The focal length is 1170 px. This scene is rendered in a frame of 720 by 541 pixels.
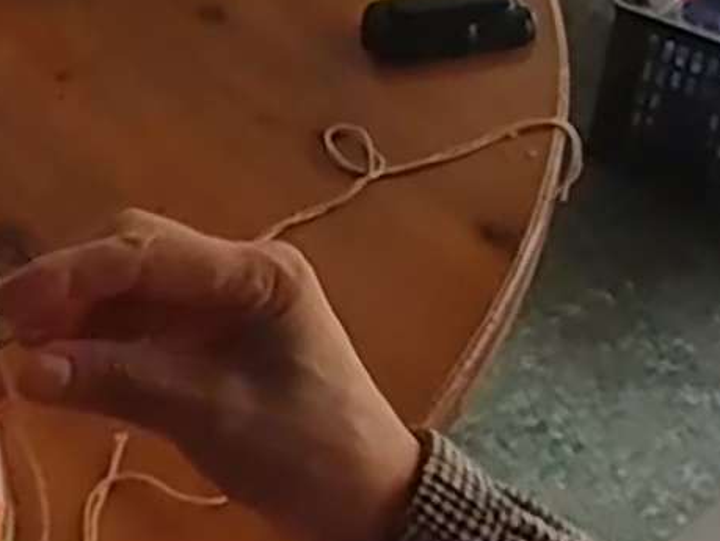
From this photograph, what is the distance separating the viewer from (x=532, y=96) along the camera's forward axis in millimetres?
695

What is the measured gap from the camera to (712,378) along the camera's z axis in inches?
60.29

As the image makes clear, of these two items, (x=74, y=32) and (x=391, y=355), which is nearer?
(x=391, y=355)

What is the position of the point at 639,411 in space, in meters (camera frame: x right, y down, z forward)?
(0.352, 0.176, 1.496)

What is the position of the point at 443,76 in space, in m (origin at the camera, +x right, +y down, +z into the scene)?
(0.051, -0.119, 0.706)

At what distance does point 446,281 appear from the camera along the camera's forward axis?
590 mm

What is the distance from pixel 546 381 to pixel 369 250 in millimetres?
961

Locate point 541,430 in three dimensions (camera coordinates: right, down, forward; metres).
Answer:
(0.226, 0.196, 1.480)

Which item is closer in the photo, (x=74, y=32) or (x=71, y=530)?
(x=71, y=530)

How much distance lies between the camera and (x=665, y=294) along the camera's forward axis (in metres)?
1.63

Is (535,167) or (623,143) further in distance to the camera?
(623,143)

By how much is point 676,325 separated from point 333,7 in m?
0.99

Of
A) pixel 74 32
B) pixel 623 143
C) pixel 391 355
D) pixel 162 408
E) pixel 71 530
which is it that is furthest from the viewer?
pixel 623 143

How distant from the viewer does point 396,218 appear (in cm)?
61.5

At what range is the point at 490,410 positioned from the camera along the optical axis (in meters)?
1.51

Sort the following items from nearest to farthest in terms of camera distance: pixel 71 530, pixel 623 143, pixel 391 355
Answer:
pixel 71 530 → pixel 391 355 → pixel 623 143

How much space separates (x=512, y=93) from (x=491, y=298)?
169 mm

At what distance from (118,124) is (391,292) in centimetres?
19.1

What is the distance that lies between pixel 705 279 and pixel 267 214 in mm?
1153

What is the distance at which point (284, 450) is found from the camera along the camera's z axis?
1.078ft

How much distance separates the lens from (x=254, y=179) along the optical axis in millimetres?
629

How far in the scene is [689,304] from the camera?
161.5 cm

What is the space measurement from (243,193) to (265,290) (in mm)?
294
